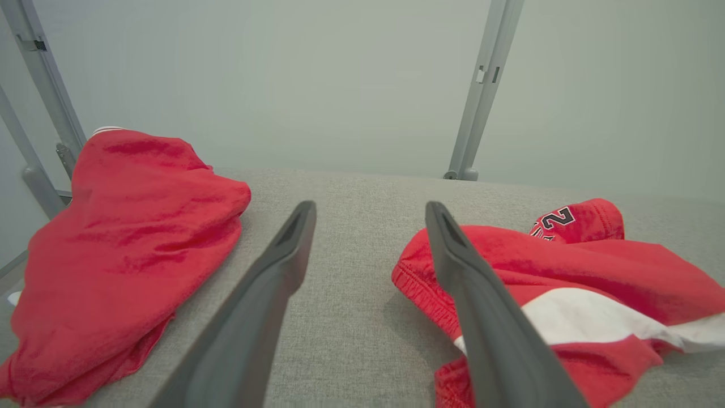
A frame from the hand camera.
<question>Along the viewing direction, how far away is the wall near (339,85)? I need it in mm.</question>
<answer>~629 mm</answer>
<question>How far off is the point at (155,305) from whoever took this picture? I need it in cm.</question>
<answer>~18.4 cm</answer>
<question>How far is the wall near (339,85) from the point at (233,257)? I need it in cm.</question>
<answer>~48.7 cm</answer>
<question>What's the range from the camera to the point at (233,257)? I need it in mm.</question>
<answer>~258 mm</answer>
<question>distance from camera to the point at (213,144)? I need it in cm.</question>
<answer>~70.9 cm</answer>
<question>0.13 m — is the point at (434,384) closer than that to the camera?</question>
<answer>Nope</answer>
